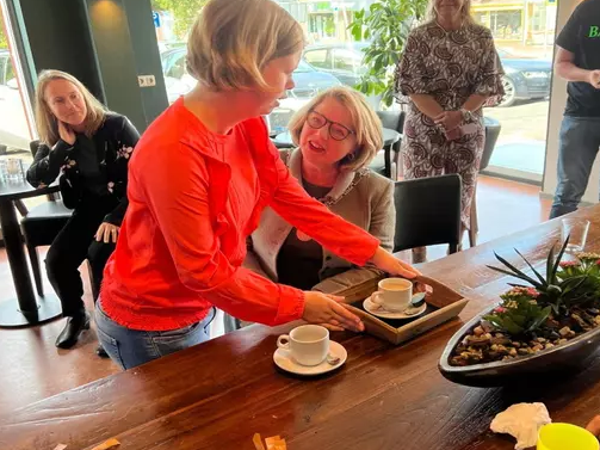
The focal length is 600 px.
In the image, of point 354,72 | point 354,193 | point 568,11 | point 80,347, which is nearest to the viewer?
point 354,193

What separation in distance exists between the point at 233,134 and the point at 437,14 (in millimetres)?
2141

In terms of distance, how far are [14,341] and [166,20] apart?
2.88 metres

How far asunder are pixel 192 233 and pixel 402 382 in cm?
51

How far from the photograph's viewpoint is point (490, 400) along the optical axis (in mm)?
1100

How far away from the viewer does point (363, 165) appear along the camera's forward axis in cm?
190

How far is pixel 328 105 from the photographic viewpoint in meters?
1.86

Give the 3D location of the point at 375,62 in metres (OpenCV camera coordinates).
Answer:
(0.68, -1.46, 5.44)

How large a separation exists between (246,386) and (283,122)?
493 centimetres

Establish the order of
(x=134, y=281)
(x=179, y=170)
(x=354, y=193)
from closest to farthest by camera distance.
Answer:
(x=179, y=170) → (x=134, y=281) → (x=354, y=193)

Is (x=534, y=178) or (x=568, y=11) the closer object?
(x=568, y=11)

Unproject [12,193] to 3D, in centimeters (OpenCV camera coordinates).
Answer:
(-138, -15, 303)

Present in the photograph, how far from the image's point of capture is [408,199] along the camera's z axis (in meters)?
2.26

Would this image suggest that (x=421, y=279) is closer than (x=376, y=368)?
No

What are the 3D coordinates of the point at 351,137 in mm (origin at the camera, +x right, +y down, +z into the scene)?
(160, -267, 1862)

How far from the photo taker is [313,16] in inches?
243

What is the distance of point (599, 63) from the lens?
3.13 m

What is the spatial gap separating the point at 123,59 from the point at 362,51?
8.07 ft

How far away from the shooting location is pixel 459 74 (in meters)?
3.17

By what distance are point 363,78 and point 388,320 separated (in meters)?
4.53

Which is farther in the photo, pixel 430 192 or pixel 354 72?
pixel 354 72

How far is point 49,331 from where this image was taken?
10.7 feet

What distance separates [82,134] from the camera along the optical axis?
9.88 ft
